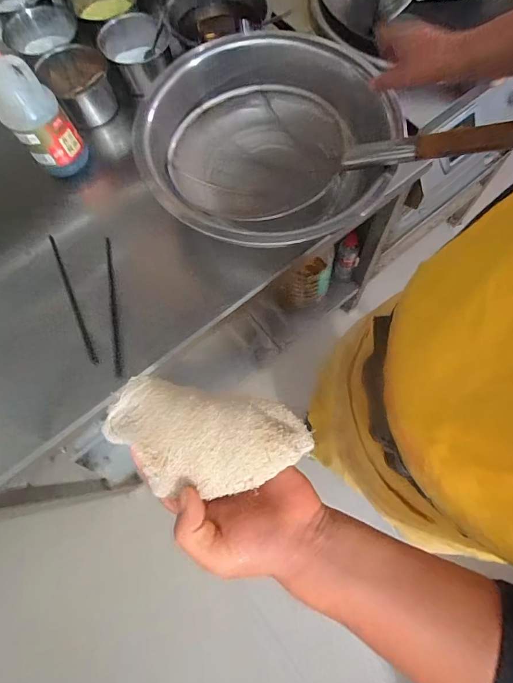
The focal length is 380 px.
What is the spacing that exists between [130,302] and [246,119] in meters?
0.416

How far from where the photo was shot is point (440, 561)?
11.63 inches

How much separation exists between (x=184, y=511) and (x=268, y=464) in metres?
0.065

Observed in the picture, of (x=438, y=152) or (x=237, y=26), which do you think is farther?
(x=237, y=26)

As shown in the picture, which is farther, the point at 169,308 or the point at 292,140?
the point at 169,308

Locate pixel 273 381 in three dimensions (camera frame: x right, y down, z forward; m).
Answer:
(0.055, 0.108, 1.119)

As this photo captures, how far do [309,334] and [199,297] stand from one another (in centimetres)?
43.2

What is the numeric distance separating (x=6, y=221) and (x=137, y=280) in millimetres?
595

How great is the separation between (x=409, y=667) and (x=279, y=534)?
0.117 metres

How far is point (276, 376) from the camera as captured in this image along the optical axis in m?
1.122

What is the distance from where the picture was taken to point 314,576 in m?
0.286

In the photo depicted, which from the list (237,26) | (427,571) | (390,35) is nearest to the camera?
(427,571)

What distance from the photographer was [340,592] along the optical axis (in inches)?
11.18

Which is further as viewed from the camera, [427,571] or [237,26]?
[237,26]

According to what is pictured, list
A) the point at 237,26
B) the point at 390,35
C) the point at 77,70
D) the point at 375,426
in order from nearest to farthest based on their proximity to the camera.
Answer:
the point at 375,426, the point at 390,35, the point at 77,70, the point at 237,26

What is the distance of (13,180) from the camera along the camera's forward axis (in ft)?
3.412

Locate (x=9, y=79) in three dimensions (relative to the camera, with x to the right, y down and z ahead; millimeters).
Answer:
(-339, -365, 533)

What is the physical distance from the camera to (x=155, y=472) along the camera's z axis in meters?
0.300

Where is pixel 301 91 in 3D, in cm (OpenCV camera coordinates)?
(7.6, -42.0, 60.5)

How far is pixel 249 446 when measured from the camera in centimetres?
29.0

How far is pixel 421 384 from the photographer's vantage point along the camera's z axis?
28.3 centimetres

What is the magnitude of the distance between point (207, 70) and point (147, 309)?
1.484 feet

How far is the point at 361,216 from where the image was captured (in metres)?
0.513
